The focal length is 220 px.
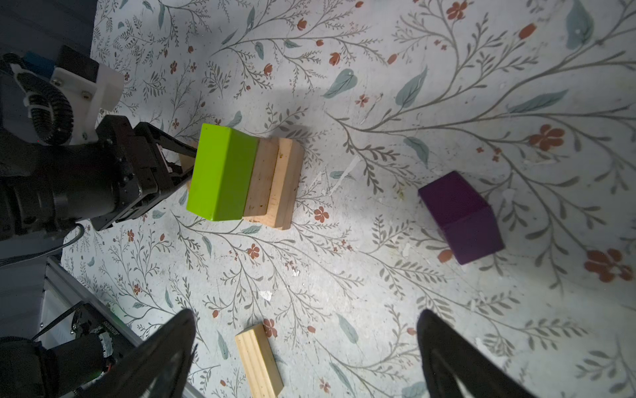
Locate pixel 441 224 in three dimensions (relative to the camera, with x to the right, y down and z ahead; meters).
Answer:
(0.085, 0.018, 0.142)

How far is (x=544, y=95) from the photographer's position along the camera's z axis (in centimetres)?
14.3

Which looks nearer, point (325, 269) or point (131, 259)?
point (325, 269)

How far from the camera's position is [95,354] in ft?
1.099

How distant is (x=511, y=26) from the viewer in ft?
0.499

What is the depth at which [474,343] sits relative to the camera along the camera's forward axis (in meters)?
0.153

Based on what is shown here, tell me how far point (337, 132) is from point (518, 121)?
12.8cm

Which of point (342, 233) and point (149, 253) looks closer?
point (342, 233)

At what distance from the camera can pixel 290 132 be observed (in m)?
0.228

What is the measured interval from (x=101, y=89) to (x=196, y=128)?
9.9 cm

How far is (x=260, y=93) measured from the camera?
248mm

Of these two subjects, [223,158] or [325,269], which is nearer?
[223,158]

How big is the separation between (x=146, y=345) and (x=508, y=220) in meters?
0.202

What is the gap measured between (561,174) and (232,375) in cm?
33.2

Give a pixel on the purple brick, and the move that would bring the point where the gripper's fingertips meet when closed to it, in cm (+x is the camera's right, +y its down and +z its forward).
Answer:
(461, 217), offset (9.6, -3.7, 4.2)

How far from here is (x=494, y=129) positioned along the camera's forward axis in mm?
154

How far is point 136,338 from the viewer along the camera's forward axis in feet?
1.091

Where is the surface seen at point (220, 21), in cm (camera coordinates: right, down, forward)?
(-10.9, -20.4, 28.1)
